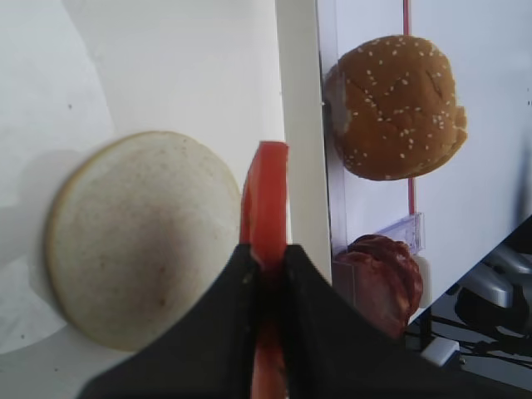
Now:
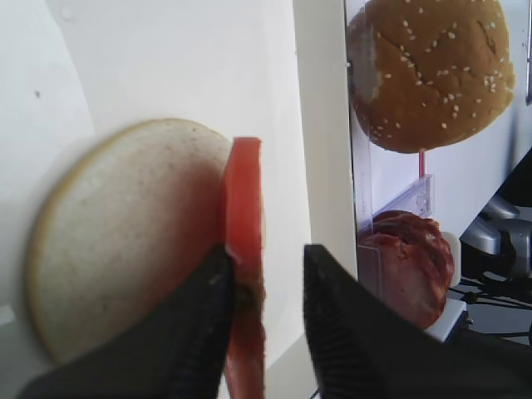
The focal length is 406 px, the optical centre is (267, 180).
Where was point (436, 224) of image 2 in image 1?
[406, 246]
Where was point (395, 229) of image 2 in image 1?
[369, 248]
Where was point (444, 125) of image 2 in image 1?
[402, 156]
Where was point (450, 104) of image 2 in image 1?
[406, 137]
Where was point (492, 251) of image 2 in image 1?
[504, 304]
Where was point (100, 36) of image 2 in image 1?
[119, 68]
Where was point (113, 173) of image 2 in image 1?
[118, 165]
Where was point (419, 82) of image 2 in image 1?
[380, 119]
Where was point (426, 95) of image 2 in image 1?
[386, 129]
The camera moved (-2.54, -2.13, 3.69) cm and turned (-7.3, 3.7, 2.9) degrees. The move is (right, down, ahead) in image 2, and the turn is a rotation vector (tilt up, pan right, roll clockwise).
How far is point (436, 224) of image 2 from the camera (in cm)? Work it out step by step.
In image 1: (406, 246)
Lens distortion: small
With the camera's turn undone = (406, 246) rotated by (7.3, -3.7, -2.9) degrees = (378, 187)
Parallax in x = 378 − 436 = -58 px
Pixels from centre = 378 − 267 = 111 px
Depth = (focal length × move right − pixels from centre × move ahead) / parallax = (406 × (-2.54) − 111 × 3.69) / (-58) = (-1031.24 − 409.59) / (-58) = -1440.83 / (-58) = 24.8 cm
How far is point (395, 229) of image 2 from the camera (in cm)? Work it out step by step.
In image 1: (369, 248)
Lens distortion: small
With the camera's turn undone = (369, 248) rotated by (7.3, -3.7, -2.9) degrees = (342, 191)
Parallax in x = 342 − 395 = -53 px
Pixels from centre = 342 − 267 = 75 px
Depth = (focal length × move right − pixels from centre × move ahead) / parallax = (406 × (-2.54) − 75 × 3.69) / (-53) = (-1031.24 − 276.75) / (-53) = -1307.99 / (-53) = 24.7 cm
